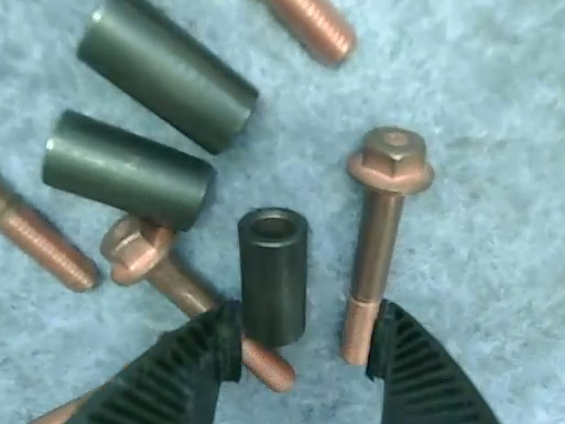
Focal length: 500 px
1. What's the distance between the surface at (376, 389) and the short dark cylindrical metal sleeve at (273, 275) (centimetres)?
7.1
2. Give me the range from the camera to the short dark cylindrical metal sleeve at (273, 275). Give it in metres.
0.122
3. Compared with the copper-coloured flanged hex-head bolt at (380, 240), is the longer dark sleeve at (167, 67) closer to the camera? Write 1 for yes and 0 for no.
1
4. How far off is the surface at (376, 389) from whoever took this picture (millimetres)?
166
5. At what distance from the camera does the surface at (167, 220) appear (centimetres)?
11.4
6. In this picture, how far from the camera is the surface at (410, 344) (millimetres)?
108
